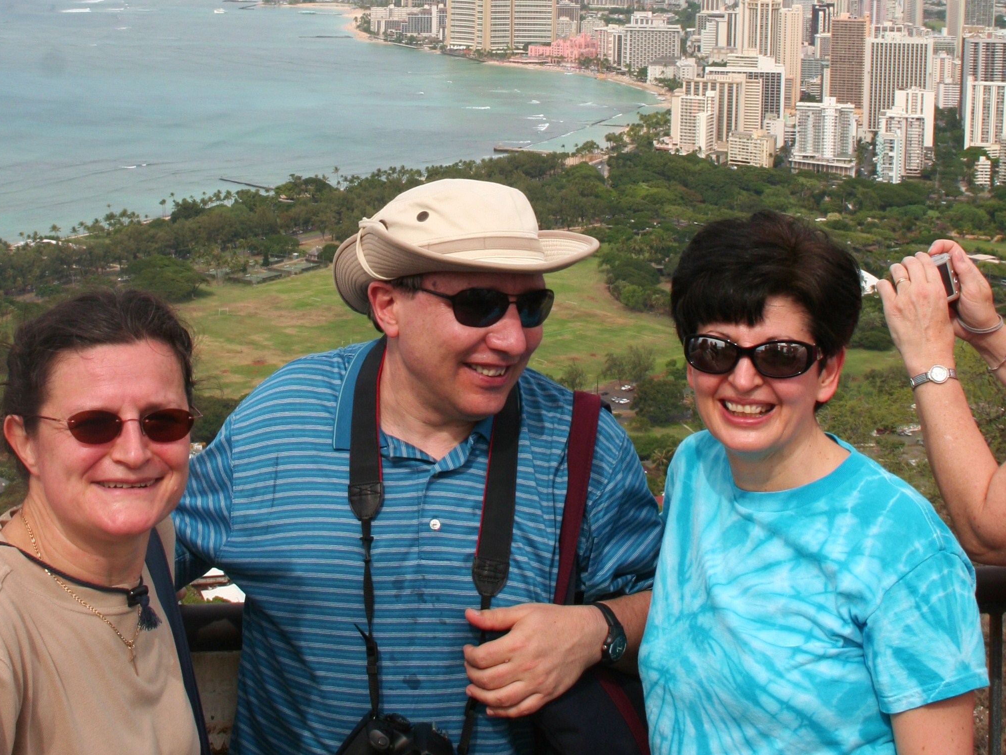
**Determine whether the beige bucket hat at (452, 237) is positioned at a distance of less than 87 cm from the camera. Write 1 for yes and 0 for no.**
0

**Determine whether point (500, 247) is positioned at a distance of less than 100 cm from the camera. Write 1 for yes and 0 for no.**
0

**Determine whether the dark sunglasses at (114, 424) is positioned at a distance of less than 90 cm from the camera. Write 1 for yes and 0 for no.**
0

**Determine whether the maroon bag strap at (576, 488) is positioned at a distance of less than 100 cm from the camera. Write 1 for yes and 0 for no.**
0

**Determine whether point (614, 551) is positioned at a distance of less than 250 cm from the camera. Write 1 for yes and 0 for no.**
1

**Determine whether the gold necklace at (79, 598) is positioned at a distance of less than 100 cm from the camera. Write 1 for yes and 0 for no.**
0

